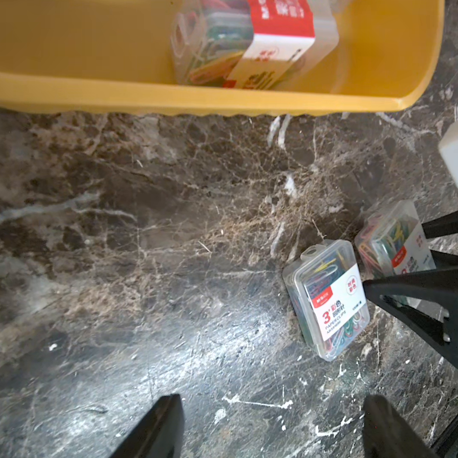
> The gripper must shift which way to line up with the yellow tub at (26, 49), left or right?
left
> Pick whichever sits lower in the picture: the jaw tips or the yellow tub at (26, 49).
the jaw tips
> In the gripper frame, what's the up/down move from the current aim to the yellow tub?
4.0 inches up
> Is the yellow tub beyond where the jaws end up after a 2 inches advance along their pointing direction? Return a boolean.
true
